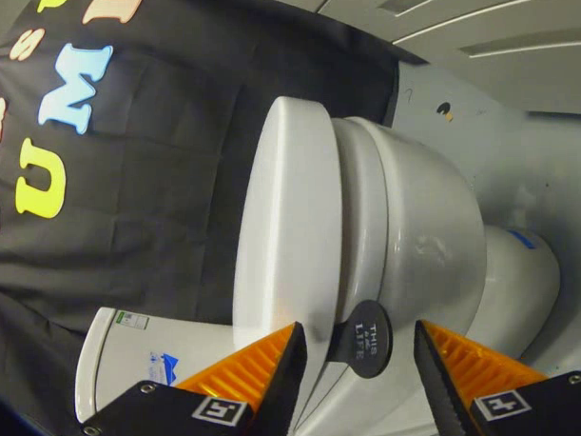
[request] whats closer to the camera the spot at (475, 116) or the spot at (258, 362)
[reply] the spot at (258, 362)
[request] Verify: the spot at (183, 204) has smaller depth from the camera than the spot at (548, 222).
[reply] no
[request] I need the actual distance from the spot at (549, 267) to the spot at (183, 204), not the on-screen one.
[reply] 103.7 cm
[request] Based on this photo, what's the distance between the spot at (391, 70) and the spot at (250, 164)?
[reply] 63.8 cm
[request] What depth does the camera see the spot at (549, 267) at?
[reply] 34.2 cm
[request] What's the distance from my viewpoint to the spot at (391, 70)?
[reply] 97.5 cm
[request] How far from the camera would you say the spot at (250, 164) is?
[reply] 102.6 cm
